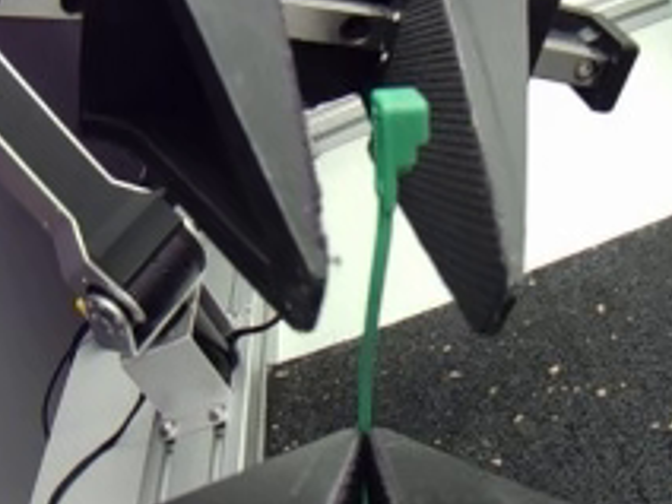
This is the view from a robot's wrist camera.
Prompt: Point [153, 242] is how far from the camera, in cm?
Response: 44.4 cm.

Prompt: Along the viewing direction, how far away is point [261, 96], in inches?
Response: 3.7 in.

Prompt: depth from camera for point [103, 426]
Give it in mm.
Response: 581 mm.

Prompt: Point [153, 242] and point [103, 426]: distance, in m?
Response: 0.223 m.

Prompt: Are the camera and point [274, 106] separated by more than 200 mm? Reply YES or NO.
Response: NO.

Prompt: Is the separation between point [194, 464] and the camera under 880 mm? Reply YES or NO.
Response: YES.

